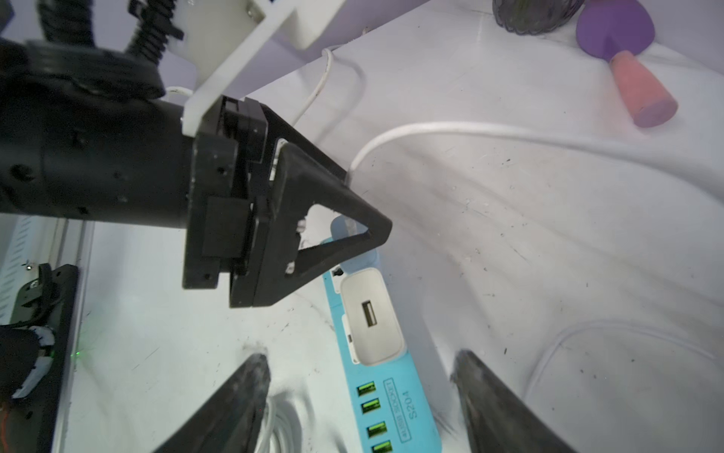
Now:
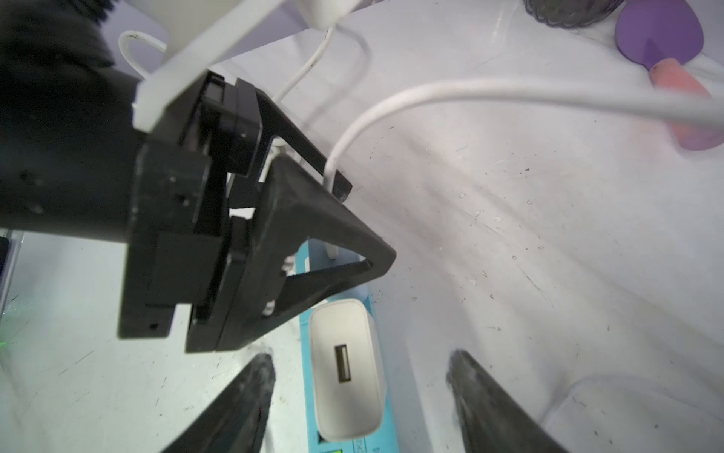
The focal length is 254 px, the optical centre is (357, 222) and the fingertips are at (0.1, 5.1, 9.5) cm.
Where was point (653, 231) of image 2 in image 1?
[620, 199]
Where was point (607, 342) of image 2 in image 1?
[586, 296]
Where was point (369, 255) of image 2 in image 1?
[369, 224]
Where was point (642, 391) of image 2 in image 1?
[619, 332]
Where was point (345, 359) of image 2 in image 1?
[371, 311]
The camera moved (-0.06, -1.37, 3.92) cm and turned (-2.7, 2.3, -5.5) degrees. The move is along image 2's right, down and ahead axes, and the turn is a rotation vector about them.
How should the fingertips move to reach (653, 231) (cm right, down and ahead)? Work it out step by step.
In image 1: (620, 199)
Lens distortion: small
With the camera's turn undone = (620, 199) rotated by (2.7, -2.3, 5.5) degrees = (602, 212)
Shift in x = 602 - 653 = -51 px
Pixels from centre = 602 - 357 = 245 px
Depth = (focal length × move right - pixels from centre × move ahead) / shift = (254 × (-0.06) - 245 × 3.92) / (-51) = (-15.24 - 960.4) / (-51) = -975.64 / (-51) = 19.1 cm
Right of the camera ≈ 22.4 cm
Down from the camera ≈ 0.6 cm
From the fingertips = (right, down, depth) - fingertips = (22.4, 0.6, 19.1) - (0.1, 5.1, 9.5) = (22.3, -4.5, 9.6) cm
Between the fingers? no
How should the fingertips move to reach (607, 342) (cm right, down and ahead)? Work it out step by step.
In image 1: (586, 296)
Lens distortion: small
With the camera's turn undone = (586, 296) rotated by (2.7, -2.3, 5.5) degrees = (558, 301)
Shift in x = 558 - 607 = -49 px
Pixels from centre = 558 - 357 = 201 px
Depth = (focal length × move right - pixels from centre × move ahead) / shift = (254 × (-0.06) - 201 × 3.92) / (-49) = (-15.24 - 787.92) / (-49) = -803.16 / (-49) = 16.4 cm
Right of the camera ≈ 16.2 cm
Down from the camera ≈ 7.2 cm
From the fingertips = (right, down, depth) - fingertips = (16.2, 7.2, 16.4) - (0.1, 5.1, 9.5) = (16.1, 2.1, 6.9) cm
Between the fingers? no
